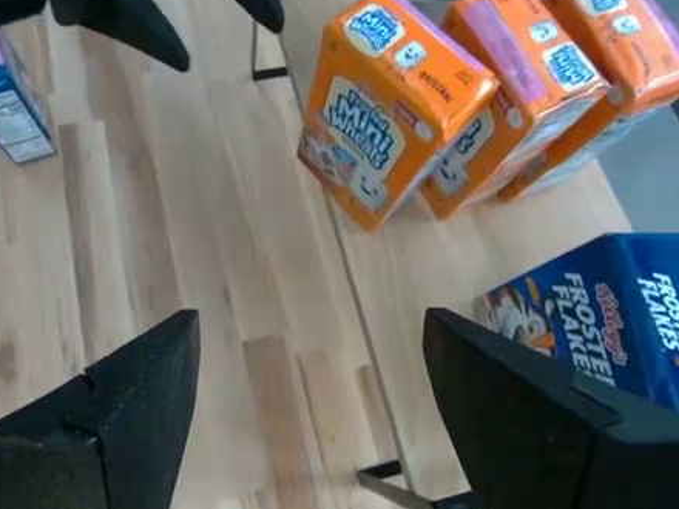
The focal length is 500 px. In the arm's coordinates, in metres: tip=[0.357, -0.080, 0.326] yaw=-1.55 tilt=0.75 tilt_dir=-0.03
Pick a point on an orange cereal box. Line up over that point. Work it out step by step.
Orange cereal box: at (608, 13)
Where the gripper would land: (263, 416)
Offset right in the image ≈ 0.151 m
Offset up in the image ≈ 0.165 m
Image right, in the arm's axes = (cos(yaw), sin(yaw)) = (cos(-1.55), sin(-1.55)) = (0.021, -1.000)
Image up, in the arm's axes = (-sin(yaw), cos(yaw)) = (1.000, 0.021)
Move = offset right × image right + offset up × image up = 0.151 × (0.021, -1.000) + 0.165 × (1.000, 0.021) = (0.168, -0.148) m
New position = tip + move = (0.357, -0.080) + (0.168, -0.148) = (0.525, -0.228) m
Length of the move = √(0.168² + (-0.148)²) = 0.224 m
Already lined up (within 0.02 m)? 0.224 ≥ 0.02, so no
